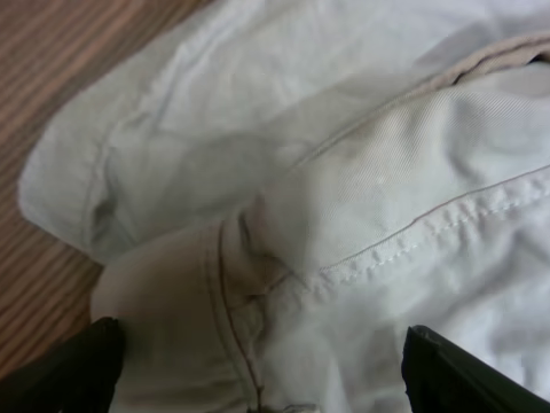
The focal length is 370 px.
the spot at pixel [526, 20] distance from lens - 0.161 m
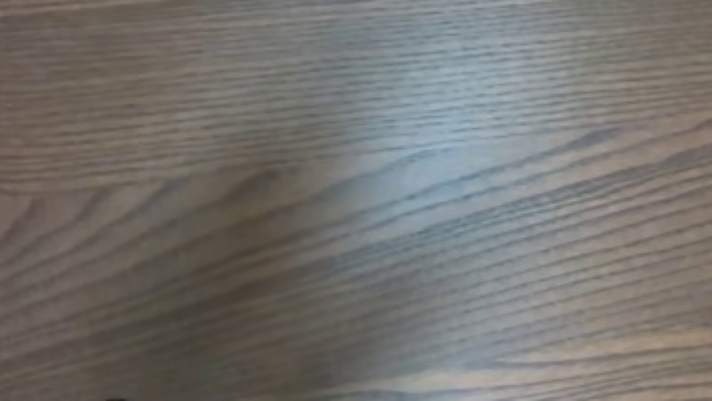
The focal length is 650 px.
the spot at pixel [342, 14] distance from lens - 0.350 m
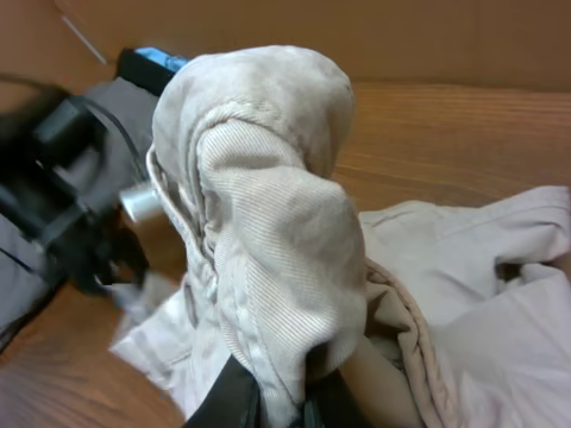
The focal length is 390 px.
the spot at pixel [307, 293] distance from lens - 0.071 m
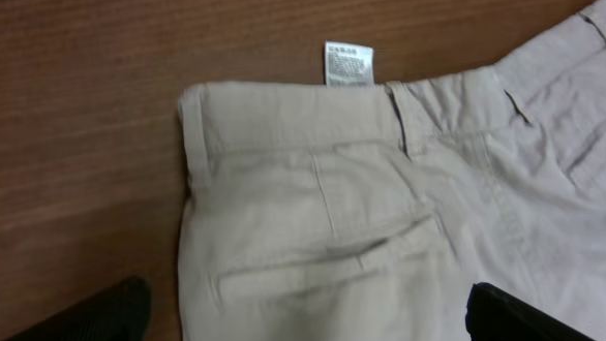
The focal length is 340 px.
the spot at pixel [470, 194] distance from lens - 0.245 m
